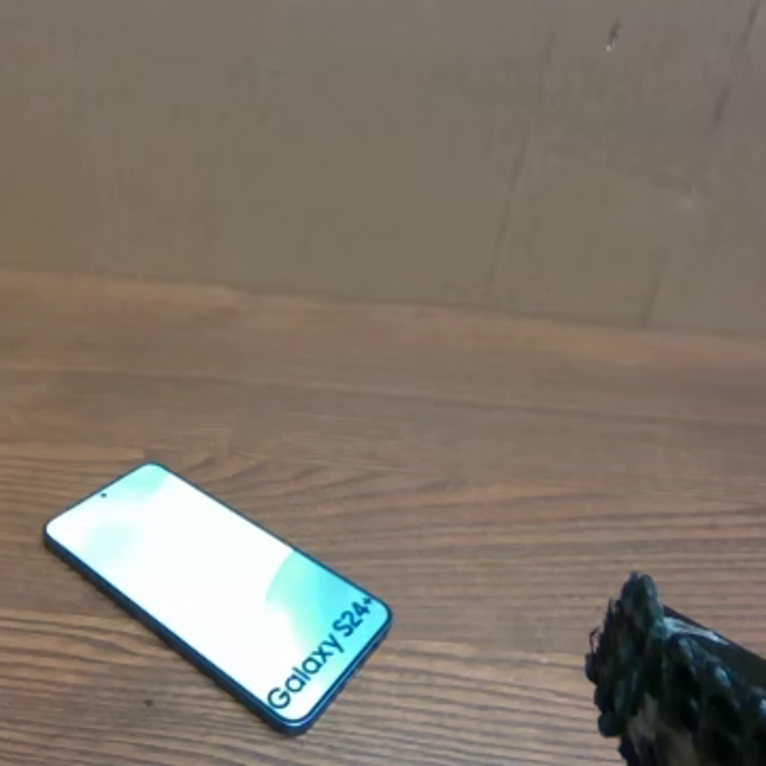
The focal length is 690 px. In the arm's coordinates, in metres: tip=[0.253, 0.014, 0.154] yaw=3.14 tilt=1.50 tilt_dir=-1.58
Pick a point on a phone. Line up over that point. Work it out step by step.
Phone: pixel (275, 626)
Spot straight below the gripper: below the image
Offset right in the image ≈ 0.012 m
Offset up in the image ≈ 0.134 m
Image right, in the arm's axes = (cos(yaw), sin(yaw)) = (cos(3.14), sin(3.14)) = (-1.000, 0.002)
Image up, in the arm's axes = (-sin(yaw), cos(yaw)) = (-0.002, -1.000)
Move = offset right × image right + offset up × image up = 0.012 × (-1.000, 0.002) + 0.134 × (-0.002, -1.000) = (-0.012, -0.134) m
Target = tip + move = (0.253, 0.014) + (-0.012, -0.134) = (0.241, -0.120) m
Length of the move = √((-0.012)² + (-0.134)²) = 0.135 m
Lined up before the move (within 0.02 m)? 0.135 ≥ 0.02, so no
